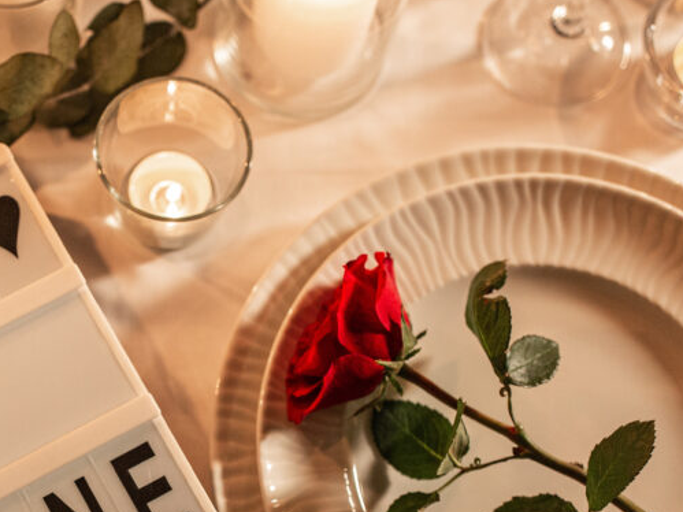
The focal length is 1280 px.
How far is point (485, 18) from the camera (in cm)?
61.3
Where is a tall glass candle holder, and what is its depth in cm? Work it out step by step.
Pixel: (171, 159)
Opposite edges: (158, 248), (182, 80)
Apparent size = sqrt((182 - 158)^2 + (248 - 80)^2) = 170 px
Actual size ≈ 7.7 cm
Depth = focal length * actual size / apparent size = 1280 * 7.7 / 170 = 58.0 cm
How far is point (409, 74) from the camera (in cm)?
60.9
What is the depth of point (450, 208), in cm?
54.0
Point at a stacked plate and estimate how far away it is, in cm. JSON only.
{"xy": [619, 364], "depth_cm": 55.0}
